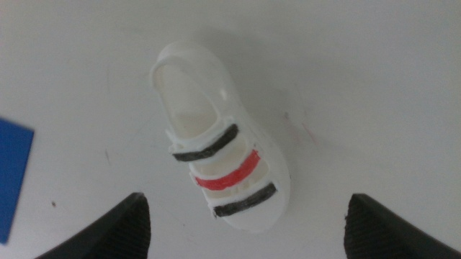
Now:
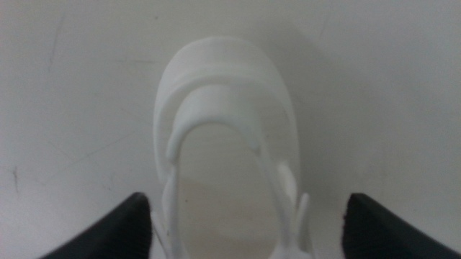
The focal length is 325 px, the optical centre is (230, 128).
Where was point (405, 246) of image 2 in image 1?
on the gripper
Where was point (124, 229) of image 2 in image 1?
on the gripper
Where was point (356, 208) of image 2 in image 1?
on the gripper
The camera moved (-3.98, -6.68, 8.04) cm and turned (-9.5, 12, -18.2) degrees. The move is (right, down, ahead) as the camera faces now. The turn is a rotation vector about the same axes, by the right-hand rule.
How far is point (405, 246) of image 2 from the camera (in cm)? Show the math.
Same point in image 1: it moves with the camera, so can't triangulate
Depth ≈ 8.2 cm
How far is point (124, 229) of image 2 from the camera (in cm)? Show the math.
Same point in image 1: it moves with the camera, so can't triangulate
Depth ≈ 9.2 cm
